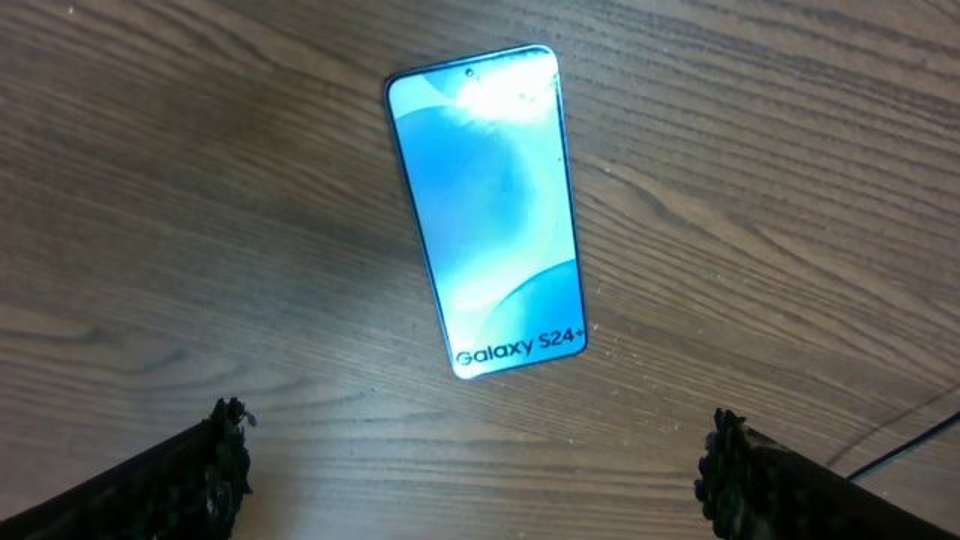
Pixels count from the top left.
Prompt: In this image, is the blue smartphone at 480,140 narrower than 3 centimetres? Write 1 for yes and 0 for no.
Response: 0

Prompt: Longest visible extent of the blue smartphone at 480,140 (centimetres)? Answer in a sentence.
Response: The longest side of the blue smartphone at 480,140 is approximately 15.4 centimetres.

